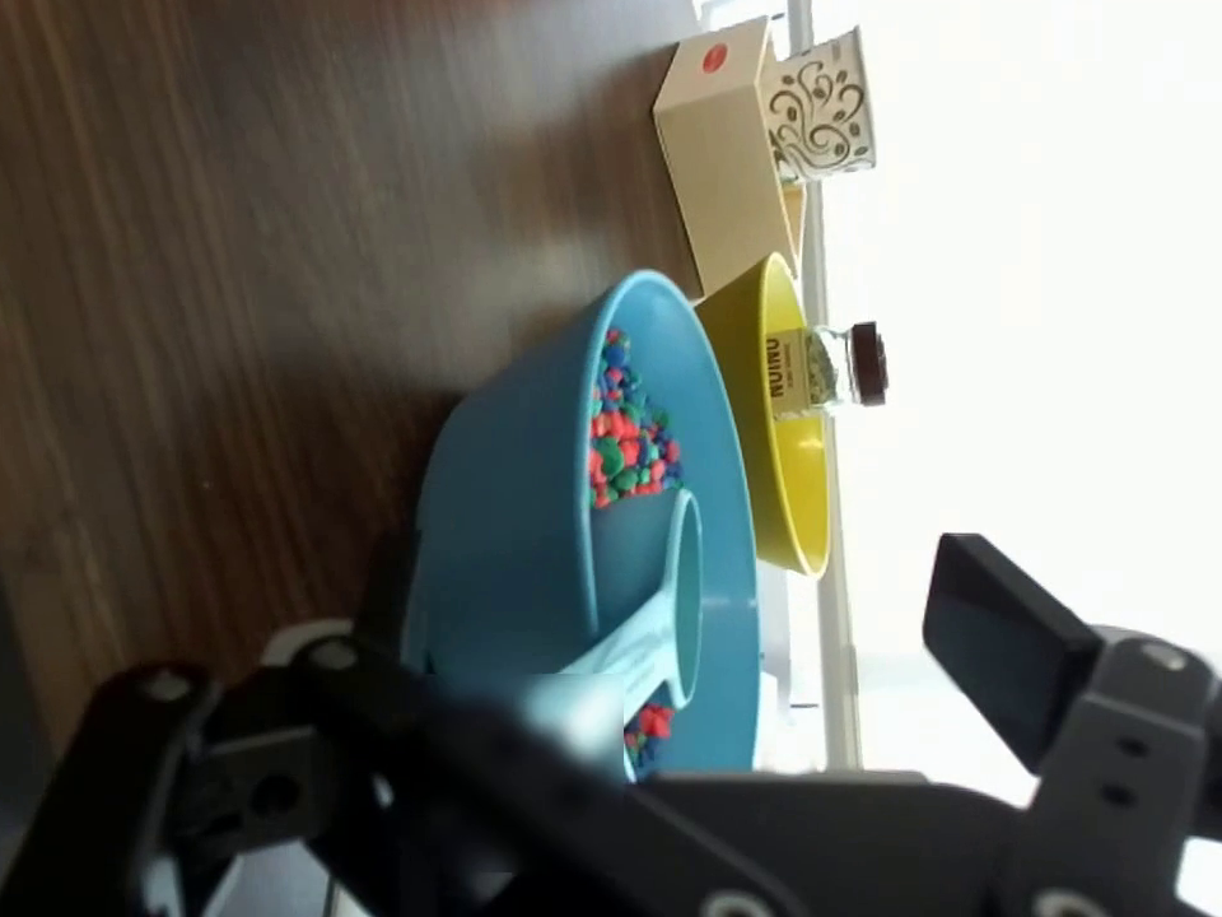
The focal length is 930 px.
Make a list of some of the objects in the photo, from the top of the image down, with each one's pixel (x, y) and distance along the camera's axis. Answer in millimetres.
- white patterned cup: [817, 107]; 533 mm
- beige cardboard box: [736, 210]; 577 mm
- glass spice jar: [810, 371]; 462 mm
- yellow bowl: [763, 470]; 424 mm
- blue bowl: [505, 582]; 223 mm
- light blue scoop: [651, 609]; 218 mm

